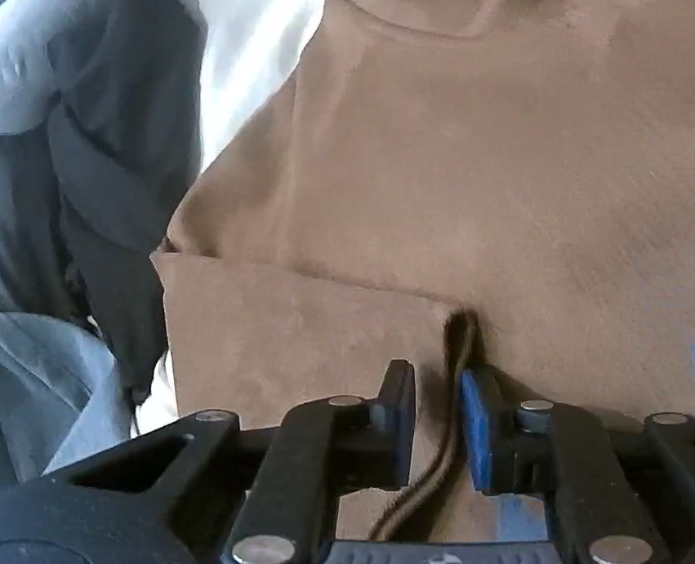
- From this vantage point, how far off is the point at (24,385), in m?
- 0.464 metres
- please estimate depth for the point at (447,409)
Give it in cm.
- 13.9 centimetres
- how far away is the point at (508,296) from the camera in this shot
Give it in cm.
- 14.4 centimetres
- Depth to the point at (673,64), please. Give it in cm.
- 10.6 centimetres
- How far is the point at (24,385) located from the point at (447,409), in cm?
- 44.9 centimetres
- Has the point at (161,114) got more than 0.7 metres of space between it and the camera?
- no
